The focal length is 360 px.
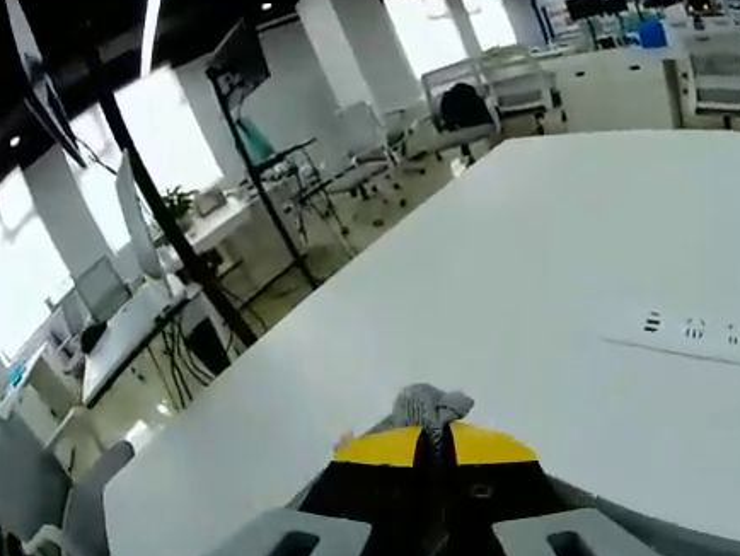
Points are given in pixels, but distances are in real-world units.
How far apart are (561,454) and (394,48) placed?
4641mm

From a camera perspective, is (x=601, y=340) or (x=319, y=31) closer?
(x=601, y=340)

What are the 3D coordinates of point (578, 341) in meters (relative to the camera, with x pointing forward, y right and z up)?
(0.281, 0.184, -0.059)

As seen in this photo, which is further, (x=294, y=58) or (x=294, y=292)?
(x=294, y=58)

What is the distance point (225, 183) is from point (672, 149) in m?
4.47

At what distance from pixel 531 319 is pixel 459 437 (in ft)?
0.89

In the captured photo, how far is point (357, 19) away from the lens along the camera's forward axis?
136.29 inches

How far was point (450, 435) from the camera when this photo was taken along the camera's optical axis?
0.10 metres

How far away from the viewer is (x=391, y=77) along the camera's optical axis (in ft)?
12.61

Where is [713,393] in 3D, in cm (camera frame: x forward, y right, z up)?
(16.5, 24.8, -9.1)

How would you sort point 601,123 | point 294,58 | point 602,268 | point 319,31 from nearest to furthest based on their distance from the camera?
point 602,268 < point 601,123 < point 319,31 < point 294,58

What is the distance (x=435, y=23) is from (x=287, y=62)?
2508 mm

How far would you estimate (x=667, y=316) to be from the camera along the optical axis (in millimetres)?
243

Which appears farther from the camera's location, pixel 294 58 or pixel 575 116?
pixel 294 58

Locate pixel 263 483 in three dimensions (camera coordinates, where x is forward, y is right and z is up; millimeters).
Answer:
(309, -113, -204)

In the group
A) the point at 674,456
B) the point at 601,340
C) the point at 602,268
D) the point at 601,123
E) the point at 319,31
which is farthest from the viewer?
the point at 319,31

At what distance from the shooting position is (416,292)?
18.49 inches

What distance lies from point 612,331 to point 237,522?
1.306 feet

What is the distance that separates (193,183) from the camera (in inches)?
153.91

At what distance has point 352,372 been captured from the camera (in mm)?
396

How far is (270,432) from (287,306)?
7.100 ft

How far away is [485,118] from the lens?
2.22 m

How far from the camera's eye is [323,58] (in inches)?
152.62
